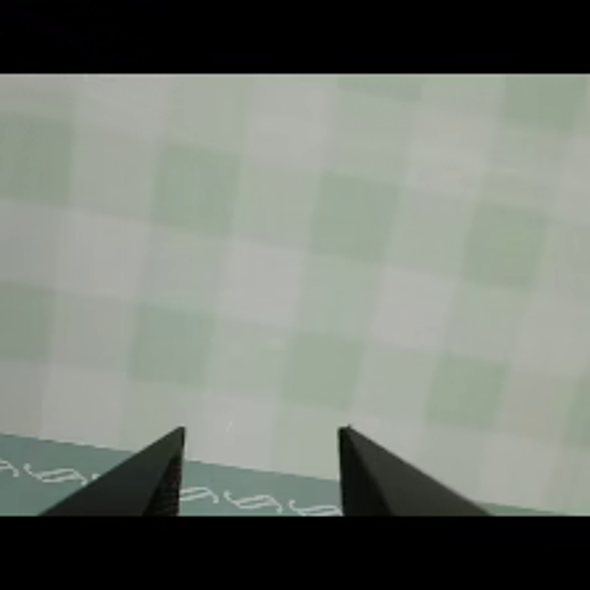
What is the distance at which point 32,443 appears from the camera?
1.049 ft

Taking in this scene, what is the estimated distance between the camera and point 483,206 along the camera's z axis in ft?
1.021

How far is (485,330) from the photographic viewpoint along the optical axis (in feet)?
1.067

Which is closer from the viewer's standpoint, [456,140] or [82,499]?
[82,499]

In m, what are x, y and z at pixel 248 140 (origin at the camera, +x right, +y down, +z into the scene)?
(-0.004, -0.091, 0.294)

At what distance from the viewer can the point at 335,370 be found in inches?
12.75

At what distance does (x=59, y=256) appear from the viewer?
30.0cm

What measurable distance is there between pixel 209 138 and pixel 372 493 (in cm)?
19.8

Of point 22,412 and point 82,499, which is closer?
point 82,499

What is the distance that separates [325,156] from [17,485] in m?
0.236

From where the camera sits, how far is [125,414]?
12.61 inches

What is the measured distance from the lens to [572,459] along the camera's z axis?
1.137ft

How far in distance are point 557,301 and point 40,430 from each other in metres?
0.284

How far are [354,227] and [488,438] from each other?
0.467 ft

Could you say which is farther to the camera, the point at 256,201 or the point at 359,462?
the point at 256,201

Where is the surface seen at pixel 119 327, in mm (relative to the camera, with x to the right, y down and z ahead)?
(-70, 0, 310)

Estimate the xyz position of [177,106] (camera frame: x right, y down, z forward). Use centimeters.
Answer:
(-3.7, -10.6, 28.8)

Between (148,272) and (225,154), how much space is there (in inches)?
2.75

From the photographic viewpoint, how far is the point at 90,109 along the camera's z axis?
287 mm

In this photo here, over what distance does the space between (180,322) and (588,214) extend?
22.0 cm

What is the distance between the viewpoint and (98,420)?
0.320 m
